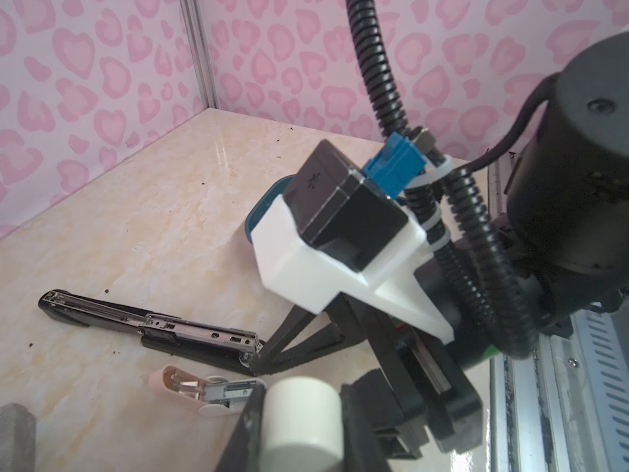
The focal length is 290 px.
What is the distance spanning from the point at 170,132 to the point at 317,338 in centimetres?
68.4

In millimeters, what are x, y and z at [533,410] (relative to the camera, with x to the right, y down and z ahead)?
(217, 162, 303)

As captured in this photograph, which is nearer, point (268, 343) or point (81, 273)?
point (268, 343)

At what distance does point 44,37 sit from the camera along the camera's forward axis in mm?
459

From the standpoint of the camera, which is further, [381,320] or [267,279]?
[381,320]

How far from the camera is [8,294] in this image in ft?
1.228

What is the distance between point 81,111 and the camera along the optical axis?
1.765 ft

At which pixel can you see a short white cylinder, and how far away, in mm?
(301, 425), 68 mm

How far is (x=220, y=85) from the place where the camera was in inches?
31.72

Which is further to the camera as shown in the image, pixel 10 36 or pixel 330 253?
pixel 10 36

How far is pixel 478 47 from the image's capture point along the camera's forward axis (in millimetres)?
565

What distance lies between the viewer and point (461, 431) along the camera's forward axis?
0.127 meters

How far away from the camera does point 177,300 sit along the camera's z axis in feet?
1.230

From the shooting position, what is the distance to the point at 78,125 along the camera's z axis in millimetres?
538

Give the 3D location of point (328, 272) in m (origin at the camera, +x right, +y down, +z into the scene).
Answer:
(0.004, 0.011, 0.097)

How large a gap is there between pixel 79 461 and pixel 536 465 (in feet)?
1.354

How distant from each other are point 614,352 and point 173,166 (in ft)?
2.374

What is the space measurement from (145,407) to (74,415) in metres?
0.070
